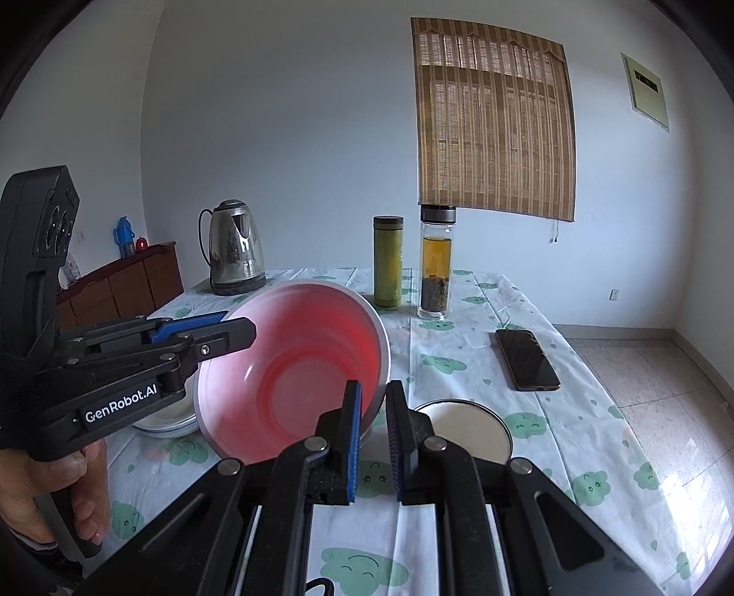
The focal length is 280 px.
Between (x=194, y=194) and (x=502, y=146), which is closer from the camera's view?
(x=502, y=146)

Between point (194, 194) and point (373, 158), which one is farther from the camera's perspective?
point (194, 194)

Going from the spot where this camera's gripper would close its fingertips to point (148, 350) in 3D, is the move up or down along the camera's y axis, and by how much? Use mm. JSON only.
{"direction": "up", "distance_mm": 22}

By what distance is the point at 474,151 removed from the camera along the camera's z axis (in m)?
1.545

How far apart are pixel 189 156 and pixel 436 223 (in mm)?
2363

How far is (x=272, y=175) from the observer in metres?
1.742

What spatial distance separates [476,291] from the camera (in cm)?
66.4

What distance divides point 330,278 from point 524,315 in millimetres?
504

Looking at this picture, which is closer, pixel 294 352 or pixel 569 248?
pixel 294 352

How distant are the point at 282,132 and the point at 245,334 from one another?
2004 mm

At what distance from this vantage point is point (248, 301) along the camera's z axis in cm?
16.7

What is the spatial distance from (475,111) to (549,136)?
0.565m

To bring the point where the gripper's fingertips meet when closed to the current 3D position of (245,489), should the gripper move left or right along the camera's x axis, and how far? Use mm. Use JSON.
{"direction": "left", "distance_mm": 36}

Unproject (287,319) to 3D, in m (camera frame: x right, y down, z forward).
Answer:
(-0.054, 0.003, 0.179)

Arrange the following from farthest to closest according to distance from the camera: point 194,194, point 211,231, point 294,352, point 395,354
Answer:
point 194,194 > point 211,231 > point 395,354 > point 294,352

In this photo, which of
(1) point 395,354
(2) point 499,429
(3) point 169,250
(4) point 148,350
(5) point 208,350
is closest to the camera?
(4) point 148,350

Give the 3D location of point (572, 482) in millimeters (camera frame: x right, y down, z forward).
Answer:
(209, 172, 194)

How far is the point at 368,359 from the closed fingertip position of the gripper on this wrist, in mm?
27

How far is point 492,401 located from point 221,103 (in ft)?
8.198

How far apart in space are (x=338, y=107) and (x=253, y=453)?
1987 millimetres

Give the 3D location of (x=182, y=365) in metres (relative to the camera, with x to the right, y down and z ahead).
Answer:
(-0.079, 0.021, 0.099)

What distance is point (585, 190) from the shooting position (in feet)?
4.762

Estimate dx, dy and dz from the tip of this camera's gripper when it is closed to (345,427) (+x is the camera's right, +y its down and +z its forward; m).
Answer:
(-0.009, 0.001, -0.041)

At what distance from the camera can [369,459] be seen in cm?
25.8

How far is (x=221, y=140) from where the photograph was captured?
164.4 centimetres

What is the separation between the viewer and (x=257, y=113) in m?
1.533

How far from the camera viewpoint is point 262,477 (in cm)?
6.8
